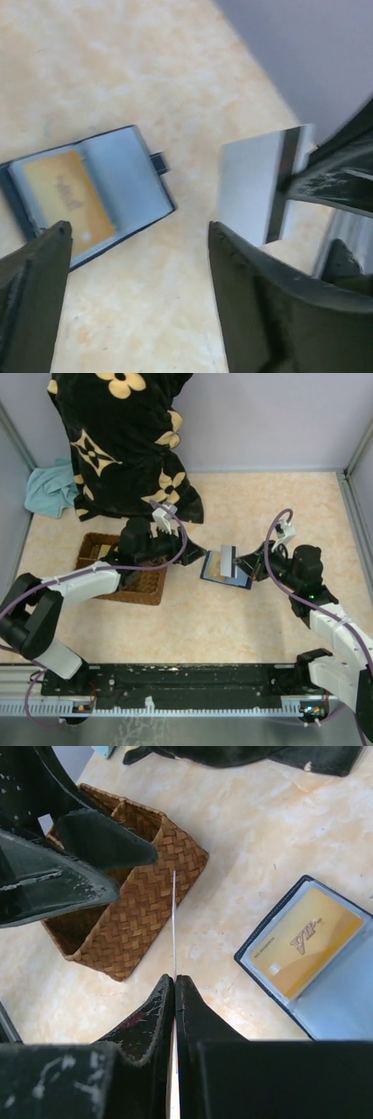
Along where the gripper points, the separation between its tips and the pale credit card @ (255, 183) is 40 mm.
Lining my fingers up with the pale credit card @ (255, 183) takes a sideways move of 64 mm to the right.
